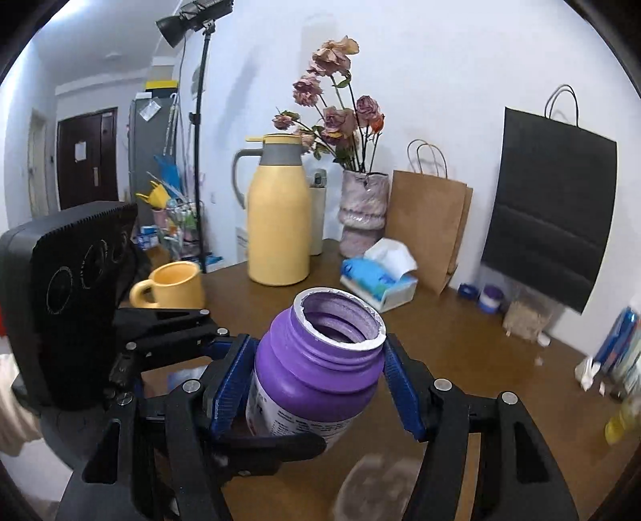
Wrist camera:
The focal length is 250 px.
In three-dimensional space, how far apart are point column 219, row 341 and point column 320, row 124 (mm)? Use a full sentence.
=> Measured point to point, point column 219, row 341 and point column 320, row 124 are 681 mm apart.
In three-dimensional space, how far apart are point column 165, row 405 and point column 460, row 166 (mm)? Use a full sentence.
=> Measured point to point, point column 165, row 405 and point column 460, row 166 are 646 mm apart.
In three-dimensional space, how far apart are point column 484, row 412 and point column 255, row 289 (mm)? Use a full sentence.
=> Measured point to point, point column 484, row 412 and point column 255, row 289 are 490 mm apart.
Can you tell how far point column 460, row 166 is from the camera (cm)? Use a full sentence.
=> In camera coordinates, point column 460, row 166 has a depth of 47.9 cm.
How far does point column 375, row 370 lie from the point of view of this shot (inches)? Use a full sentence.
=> From the lens, point column 375, row 370 is about 4.1 in away.
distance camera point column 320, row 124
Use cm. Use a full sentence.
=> Point column 320, row 124 lies at roughly 62.7 cm from the camera.
